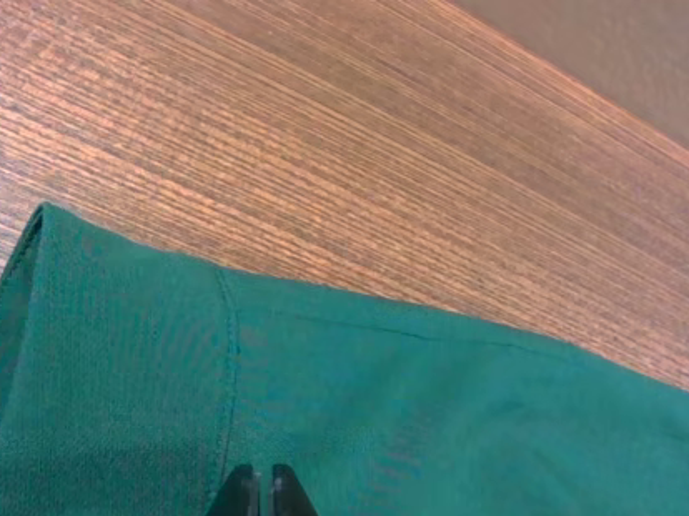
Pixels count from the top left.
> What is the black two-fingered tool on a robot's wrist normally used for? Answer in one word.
Gripping
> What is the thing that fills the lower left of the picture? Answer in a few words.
A piece of green fabric
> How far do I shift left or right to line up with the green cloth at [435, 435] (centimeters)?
4.6 to the right
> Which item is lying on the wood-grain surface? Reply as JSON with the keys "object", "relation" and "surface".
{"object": "green cloth", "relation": "on", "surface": "wood-grain surface"}
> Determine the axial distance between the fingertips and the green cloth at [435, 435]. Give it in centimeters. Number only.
4.6
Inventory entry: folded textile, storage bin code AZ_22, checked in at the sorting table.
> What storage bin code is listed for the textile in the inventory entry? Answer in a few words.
AZ_22
